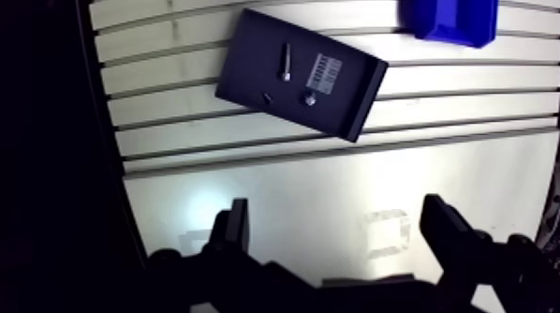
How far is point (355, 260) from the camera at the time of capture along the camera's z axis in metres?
0.613

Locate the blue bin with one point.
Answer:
[444,29]

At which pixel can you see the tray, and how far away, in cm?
(253,51), 47.5 cm

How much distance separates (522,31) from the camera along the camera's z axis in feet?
1.581

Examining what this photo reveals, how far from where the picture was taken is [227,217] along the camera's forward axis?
147 millimetres

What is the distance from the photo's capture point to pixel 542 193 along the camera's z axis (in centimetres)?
59.1

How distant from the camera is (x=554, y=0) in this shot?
45.8cm

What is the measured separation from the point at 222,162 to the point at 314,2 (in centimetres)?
27.0

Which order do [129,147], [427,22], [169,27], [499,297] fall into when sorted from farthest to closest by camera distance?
[129,147] > [169,27] > [427,22] > [499,297]

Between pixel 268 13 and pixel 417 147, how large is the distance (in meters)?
0.303

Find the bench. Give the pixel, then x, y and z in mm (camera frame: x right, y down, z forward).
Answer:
(300, 186), at (31, 45, 552)

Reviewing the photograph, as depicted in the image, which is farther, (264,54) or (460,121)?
(460,121)

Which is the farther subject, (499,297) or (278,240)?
(278,240)

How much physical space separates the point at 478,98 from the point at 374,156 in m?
0.209

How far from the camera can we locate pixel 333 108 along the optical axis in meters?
0.511

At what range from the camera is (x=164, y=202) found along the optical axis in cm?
54.7

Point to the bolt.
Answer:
(287,62)

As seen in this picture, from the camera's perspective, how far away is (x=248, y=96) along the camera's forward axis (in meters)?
0.497

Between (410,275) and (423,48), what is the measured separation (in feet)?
1.376

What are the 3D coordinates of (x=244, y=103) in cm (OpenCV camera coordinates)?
(-4.7, -7.2, 48.4)

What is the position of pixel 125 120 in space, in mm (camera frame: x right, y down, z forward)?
(-231, -55, 503)
